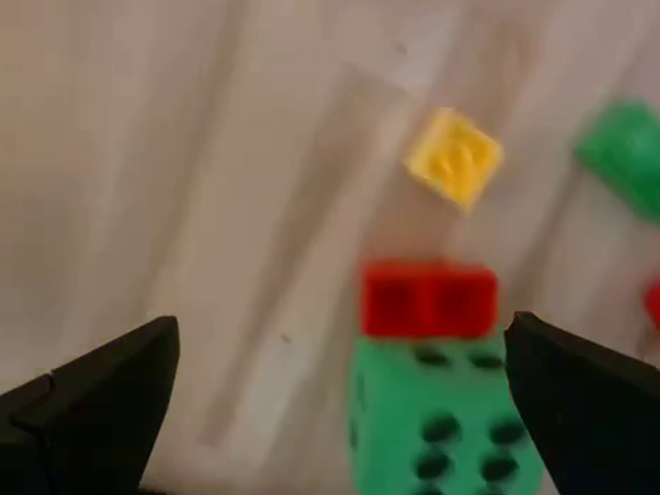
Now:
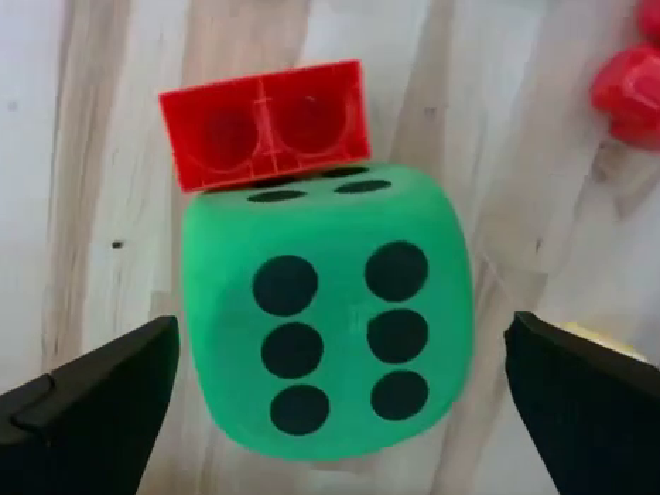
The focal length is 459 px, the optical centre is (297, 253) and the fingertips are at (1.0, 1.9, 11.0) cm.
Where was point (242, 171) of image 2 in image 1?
[405, 331]
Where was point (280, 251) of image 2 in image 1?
[436, 404]
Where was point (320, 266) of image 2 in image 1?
[460, 418]
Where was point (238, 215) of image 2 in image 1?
[407, 368]
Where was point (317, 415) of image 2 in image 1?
out of view
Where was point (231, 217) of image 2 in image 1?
[402, 368]
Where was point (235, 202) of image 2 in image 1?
[404, 356]
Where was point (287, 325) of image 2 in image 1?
[435, 456]
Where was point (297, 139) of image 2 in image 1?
[444, 317]
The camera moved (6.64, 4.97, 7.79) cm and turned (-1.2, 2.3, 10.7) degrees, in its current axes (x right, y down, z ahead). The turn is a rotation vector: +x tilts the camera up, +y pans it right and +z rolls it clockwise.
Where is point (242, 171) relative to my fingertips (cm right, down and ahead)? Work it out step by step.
Same point in image 1: (405, 331)
Lens distortion: small
With the camera's turn undone = (405, 331) rotated by (1.2, -2.3, -10.7) degrees = (397, 301)
Disparity in x = 397 - 242 = 155 px
Pixels from centre = 397 - 297 = 100 px
Depth = (focal length · move right - pixels from centre · move ahead) / disparity = (459 · 6.64 - 100 · 7.79) / 155 = (3047.76 - 779) / 155 = 2268.76 / 155 = 14.6 cm
Right of the camera = (x - centre x) · depth / focal length = (242 - 297) · 14.6 / 459 = -1.7 cm
Down from the camera = (y - centre y) · depth / focal length = (171 - 253) · 14.6 / 459 = -2.6 cm
From the fingertips = (right, down, depth) - fingertips = (-1.7, -2.6, 14.6) - (1.0, 1.9, 11.0) = (-2.7, -4.5, 3.6) cm
Between the fingers? no
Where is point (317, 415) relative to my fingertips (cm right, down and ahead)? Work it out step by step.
Same point in image 1: out of view, so can't triangulate
Estimated depth ≈ 11.6 cm
Right of the camera = (x - centre x) · depth / focal length = (317 - 297) · 11.6 / 459 = 0.5 cm
Down from the camera = (y - centre y) · depth / focal length = (415 - 253) · 11.6 / 459 = 4.1 cm
From the fingertips = (right, down, depth) - fingertips = (0.5, 4.1, 11.6) - (1.0, 1.9, 11.0) = (-0.5, 2.2, 0.6) cm
Between the fingers? no
